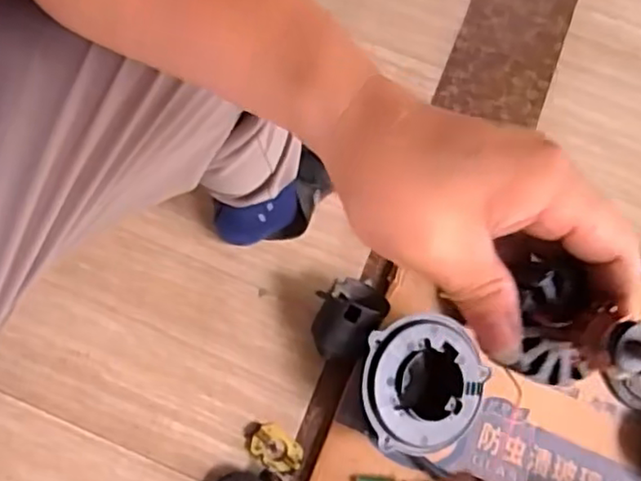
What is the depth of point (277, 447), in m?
0.75
